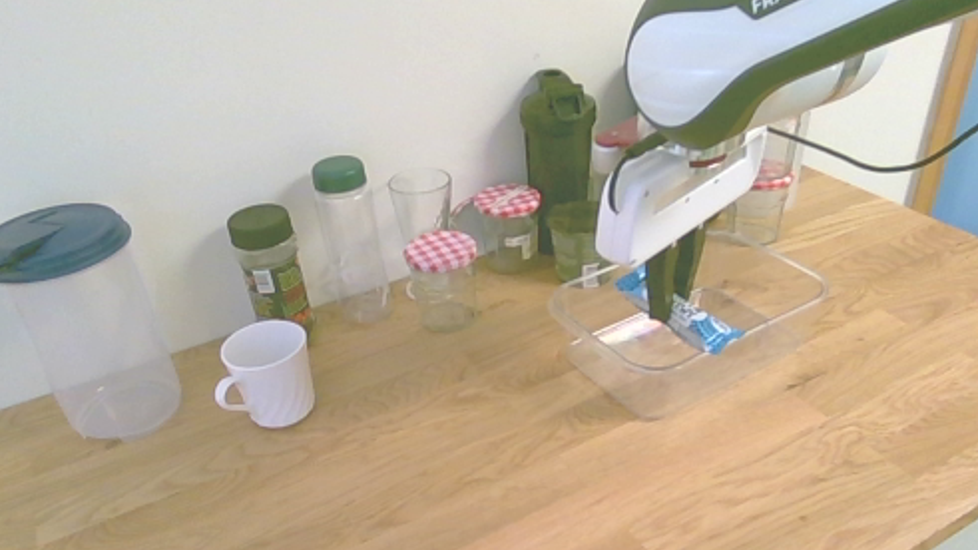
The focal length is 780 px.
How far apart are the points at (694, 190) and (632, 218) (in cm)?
8.3
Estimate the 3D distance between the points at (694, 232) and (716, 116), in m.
0.24
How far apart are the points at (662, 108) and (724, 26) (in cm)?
5.9
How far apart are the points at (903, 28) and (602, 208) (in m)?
0.27
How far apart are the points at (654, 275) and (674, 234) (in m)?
0.06
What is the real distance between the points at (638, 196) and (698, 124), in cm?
12.4
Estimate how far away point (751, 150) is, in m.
0.68
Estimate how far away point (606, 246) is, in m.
0.61
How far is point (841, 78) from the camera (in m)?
0.48
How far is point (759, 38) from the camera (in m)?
0.41
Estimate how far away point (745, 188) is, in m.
0.70
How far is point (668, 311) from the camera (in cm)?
71.4
